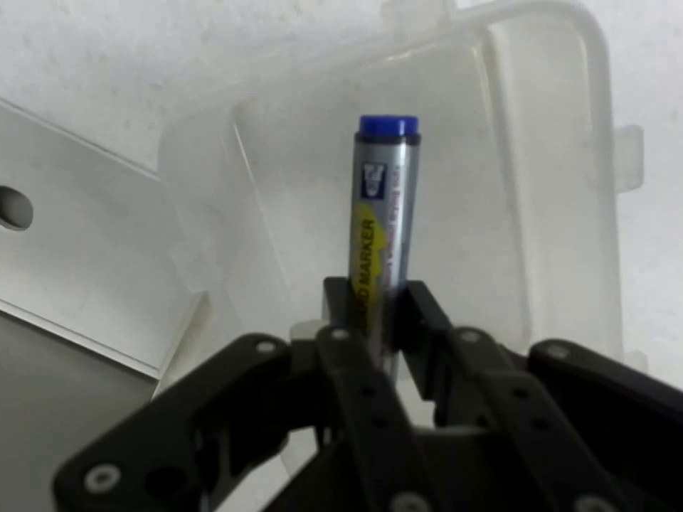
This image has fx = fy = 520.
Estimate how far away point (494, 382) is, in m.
0.102
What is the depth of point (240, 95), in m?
0.212
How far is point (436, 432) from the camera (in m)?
0.096
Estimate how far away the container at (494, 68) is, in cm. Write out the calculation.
Real size: about 18.2 cm
Edges: (171, 193), (615, 178)
Size in pixels = sqrt((615 - 171)^2 + (193 - 178)^2) = 444 px
Distance = focal length * real size / size in pixels = 520 * 18.2 / 444 = 21.3 cm
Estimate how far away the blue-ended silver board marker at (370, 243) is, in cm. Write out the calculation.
Real size: about 1.7 cm
Edges: (350, 242), (408, 247)
Size in pixels = sqrt((408 - 350)^2 + (247 - 242)^2) = 58 px
Distance = focal length * real size / size in pixels = 520 * 1.7 / 58 = 15.2 cm
